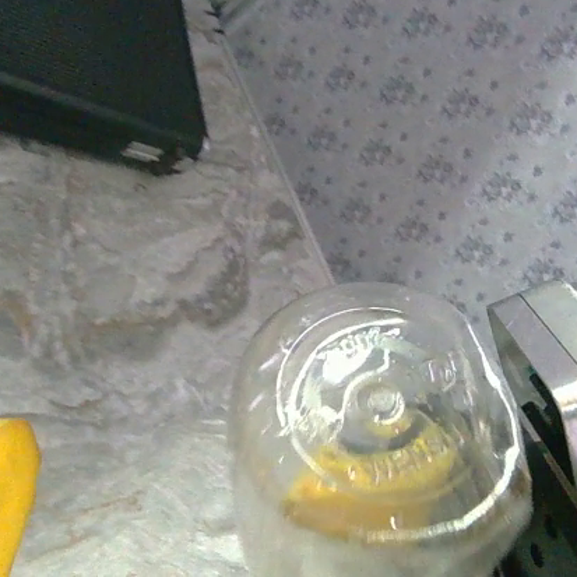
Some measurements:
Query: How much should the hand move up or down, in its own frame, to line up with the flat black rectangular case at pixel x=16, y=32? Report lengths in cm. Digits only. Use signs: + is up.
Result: 3.8
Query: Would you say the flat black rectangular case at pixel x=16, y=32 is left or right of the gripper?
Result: left
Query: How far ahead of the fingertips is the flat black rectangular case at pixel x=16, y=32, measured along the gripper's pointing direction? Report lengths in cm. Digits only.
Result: 36.9
